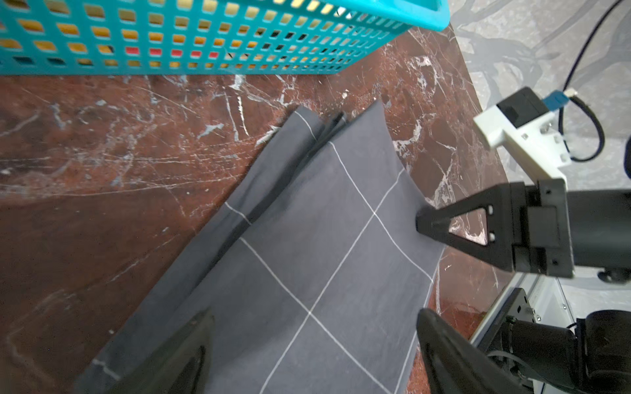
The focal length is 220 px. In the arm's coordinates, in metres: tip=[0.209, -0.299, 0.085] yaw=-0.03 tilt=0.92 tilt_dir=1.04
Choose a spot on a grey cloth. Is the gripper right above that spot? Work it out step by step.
Grey cloth: pixel (314, 289)
Going straight down, the gripper lands at: (261, 301)
Gap right in the image ≈ 0.041 m
Gap up in the image ≈ 0.005 m
Image right, in the arm's axes = (cos(yaw), sin(yaw)) = (cos(-0.03), sin(-0.03)) = (1.000, -0.030)
Image up, in the arm's axes = (-sin(yaw), cos(yaw)) = (0.030, 1.000)
Move = gap right × image right + gap up × image up = 0.041 × (1.000, -0.030) + 0.005 × (0.030, 1.000) = (0.041, 0.004) m
New position = tip + move = (0.209, -0.299) + (0.041, 0.004) = (0.250, -0.295) m
Length of the move = √(0.041² + 0.004²) = 0.041 m
Lined up (within 0.02 m)? 0.041 ≥ 0.02, so no
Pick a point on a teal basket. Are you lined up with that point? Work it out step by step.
Teal basket: pixel (71, 37)
Going straight down, the gripper lands at: (261, 301)
Gap right in the image ≈ -0.109 m
Gap up in the image ≈ 0.114 m
Image right, in the arm's axes = (cos(yaw), sin(yaw)) = (cos(-0.03), sin(-0.03)) = (1.000, -0.030)
Image up, in the arm's axes = (-sin(yaw), cos(yaw)) = (0.030, 1.000)
Move = gap right × image right + gap up × image up = -0.109 × (1.000, -0.030) + 0.114 × (0.030, 1.000) = (-0.106, 0.117) m
New position = tip + move = (0.209, -0.299) + (-0.106, 0.117) = (0.103, -0.182) m
Length of the move = √((-0.106)² + 0.117²) = 0.158 m
Lined up (within 0.02 m)? 0.158 ≥ 0.02, so no
